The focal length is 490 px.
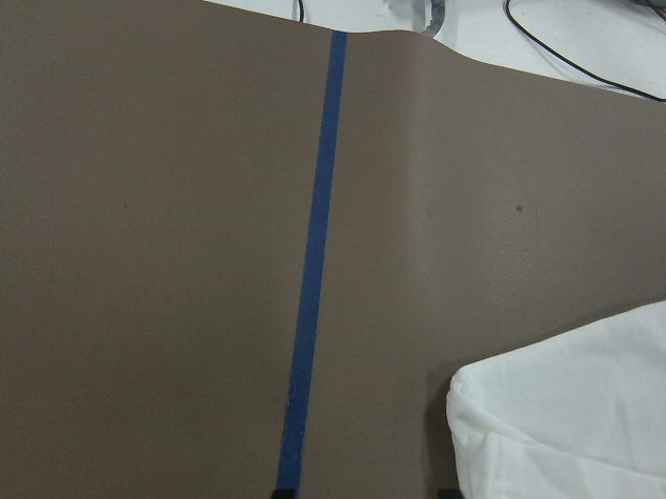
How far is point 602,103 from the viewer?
351 millimetres

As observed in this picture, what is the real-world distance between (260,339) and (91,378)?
0.075 meters

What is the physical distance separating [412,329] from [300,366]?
0.200ft

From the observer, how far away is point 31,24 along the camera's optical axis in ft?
0.936

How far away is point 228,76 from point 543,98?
21.4 centimetres

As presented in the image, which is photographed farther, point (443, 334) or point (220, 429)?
point (443, 334)

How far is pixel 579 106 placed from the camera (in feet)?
1.131

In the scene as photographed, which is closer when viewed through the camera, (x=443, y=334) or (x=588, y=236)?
(x=443, y=334)

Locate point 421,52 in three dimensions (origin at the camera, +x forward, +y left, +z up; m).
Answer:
(0.336, -0.060, 0.135)

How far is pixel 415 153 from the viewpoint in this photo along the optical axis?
0.979 feet

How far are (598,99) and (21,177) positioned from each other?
37.1cm

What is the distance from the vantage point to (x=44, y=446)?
19.8 centimetres

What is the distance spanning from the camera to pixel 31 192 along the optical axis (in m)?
0.242

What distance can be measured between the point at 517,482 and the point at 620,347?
100 millimetres

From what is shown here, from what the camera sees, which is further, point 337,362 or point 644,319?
point 644,319

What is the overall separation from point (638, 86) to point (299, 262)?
477mm

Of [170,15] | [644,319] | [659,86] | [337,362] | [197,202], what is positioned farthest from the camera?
[659,86]

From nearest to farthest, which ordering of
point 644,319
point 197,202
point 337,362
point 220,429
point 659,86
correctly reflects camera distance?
point 220,429
point 337,362
point 197,202
point 644,319
point 659,86

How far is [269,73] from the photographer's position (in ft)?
0.997

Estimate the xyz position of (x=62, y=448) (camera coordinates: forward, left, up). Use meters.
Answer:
(0.199, 0.110, -0.081)

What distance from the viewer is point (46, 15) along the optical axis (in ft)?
0.953

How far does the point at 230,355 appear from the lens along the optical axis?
227 mm

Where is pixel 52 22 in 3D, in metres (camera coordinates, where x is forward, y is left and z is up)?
(0.289, 0.166, 0.135)
